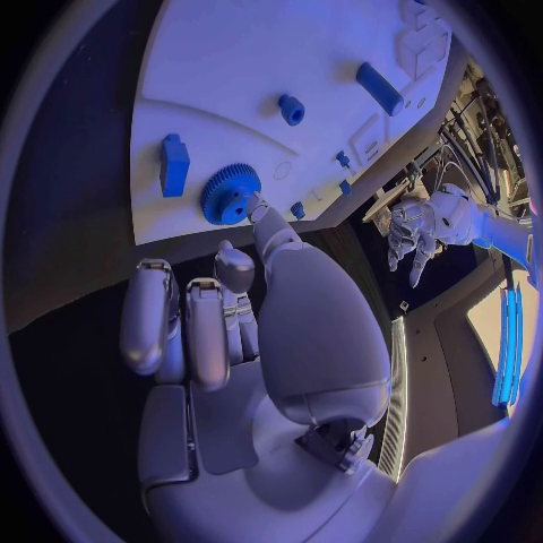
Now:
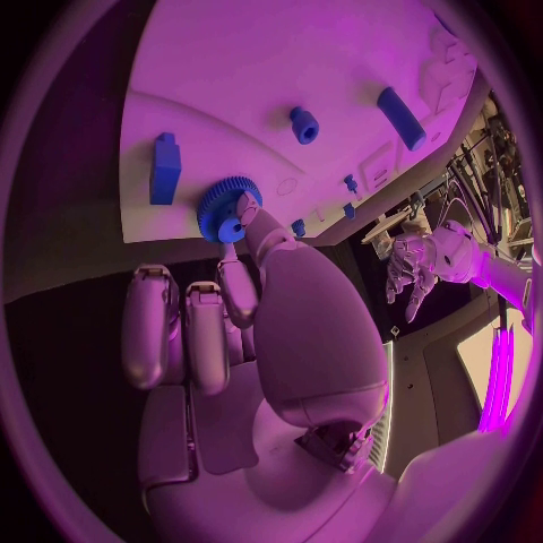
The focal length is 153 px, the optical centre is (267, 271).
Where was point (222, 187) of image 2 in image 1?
[222, 175]
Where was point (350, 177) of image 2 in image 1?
[341, 153]
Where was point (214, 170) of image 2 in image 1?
[215, 162]
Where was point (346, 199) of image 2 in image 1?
[341, 176]
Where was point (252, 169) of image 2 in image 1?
[250, 157]
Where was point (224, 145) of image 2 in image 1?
[223, 138]
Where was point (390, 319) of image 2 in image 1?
[398, 294]
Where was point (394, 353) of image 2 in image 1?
[405, 328]
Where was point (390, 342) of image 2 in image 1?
[400, 317]
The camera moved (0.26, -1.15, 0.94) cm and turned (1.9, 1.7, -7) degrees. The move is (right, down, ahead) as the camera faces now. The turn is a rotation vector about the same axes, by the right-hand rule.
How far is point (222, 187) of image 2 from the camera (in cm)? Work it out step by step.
Match in image 1: (222, 175)
Lens distortion: too large to triangulate
Depth by eye ≈ 10.4 cm
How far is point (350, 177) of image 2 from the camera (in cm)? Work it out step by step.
Match in image 1: (341, 153)
Lens distortion: too large to triangulate
Depth by eye ≈ 17.3 cm
